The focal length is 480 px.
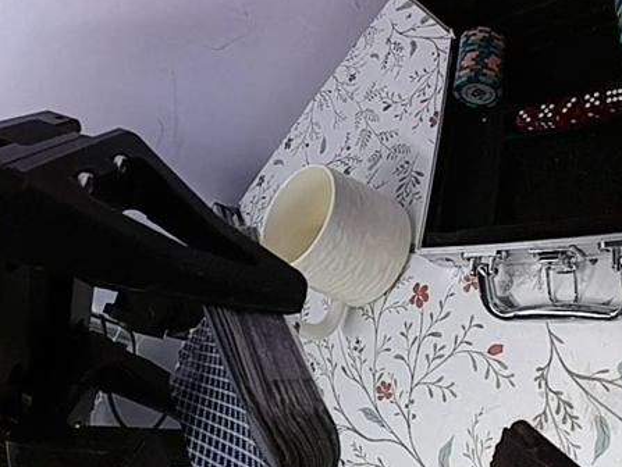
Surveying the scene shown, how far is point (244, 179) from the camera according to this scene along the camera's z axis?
71.9 cm

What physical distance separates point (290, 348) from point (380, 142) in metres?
0.379

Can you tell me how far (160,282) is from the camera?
10.5 cm

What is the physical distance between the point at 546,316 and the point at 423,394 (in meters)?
0.104

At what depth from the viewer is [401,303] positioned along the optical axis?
36.3cm

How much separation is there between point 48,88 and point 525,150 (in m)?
0.579

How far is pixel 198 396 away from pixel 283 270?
4.4cm

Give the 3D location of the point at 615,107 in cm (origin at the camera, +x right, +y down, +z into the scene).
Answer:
(19.1, -7.7, 24.8)

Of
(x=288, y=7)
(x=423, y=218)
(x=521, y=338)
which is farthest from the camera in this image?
(x=288, y=7)

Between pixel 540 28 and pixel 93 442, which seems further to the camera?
pixel 540 28

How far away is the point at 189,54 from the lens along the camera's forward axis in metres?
0.592

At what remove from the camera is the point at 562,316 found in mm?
250

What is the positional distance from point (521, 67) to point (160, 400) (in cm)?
34.2

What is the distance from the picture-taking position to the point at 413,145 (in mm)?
423

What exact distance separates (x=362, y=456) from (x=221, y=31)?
1.745 feet

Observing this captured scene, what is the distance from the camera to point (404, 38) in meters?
0.501

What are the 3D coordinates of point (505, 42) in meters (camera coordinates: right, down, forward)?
(0.158, -0.155, 0.342)

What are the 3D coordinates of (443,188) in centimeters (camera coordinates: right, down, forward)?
(9.7, -3.3, 33.7)

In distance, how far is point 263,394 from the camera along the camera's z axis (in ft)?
0.324

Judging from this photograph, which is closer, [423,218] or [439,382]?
[439,382]

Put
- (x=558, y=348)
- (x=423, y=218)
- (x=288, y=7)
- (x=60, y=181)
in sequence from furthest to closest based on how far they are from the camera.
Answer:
(x=288, y=7)
(x=423, y=218)
(x=558, y=348)
(x=60, y=181)

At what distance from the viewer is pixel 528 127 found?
30.3cm

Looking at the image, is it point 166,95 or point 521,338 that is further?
point 166,95
